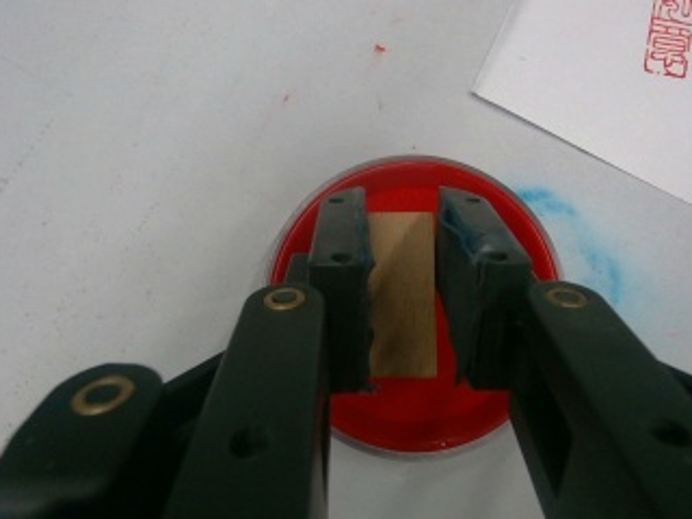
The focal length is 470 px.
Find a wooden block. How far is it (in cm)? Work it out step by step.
Position in the image: (403, 353)
Edge pixels: (401, 212), (403, 374)
Apparent size = sqrt((403 - 401)^2 + (374 - 212)^2) = 162 px
True size: about 3.5 cm
Distance from the camera = focal length * true size / apparent size = 470 * 3.5 / 162 = 10.2 cm
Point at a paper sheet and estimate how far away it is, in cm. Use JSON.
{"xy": [680, 85], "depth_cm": 14.4}
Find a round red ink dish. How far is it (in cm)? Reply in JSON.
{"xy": [422, 416], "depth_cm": 11.7}
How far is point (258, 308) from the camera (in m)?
0.07
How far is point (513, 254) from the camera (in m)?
0.08
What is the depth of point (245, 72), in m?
0.15
